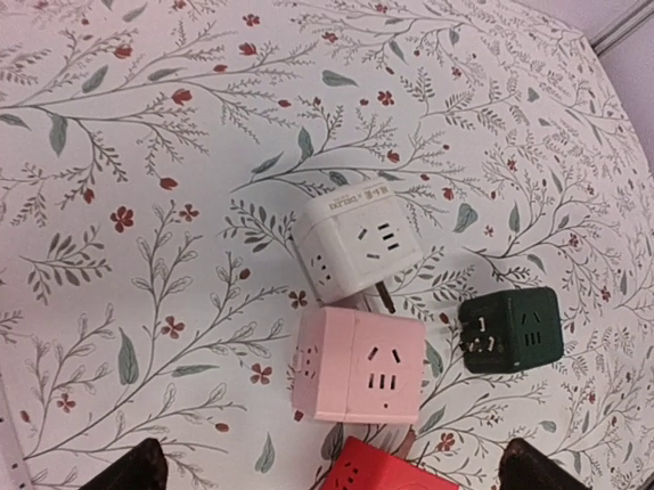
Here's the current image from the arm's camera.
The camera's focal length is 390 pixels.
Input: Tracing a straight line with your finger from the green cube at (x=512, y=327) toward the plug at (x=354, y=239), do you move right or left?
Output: Left
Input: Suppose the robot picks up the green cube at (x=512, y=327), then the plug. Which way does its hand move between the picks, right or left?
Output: Left
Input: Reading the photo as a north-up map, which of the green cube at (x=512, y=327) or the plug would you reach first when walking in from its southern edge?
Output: The green cube
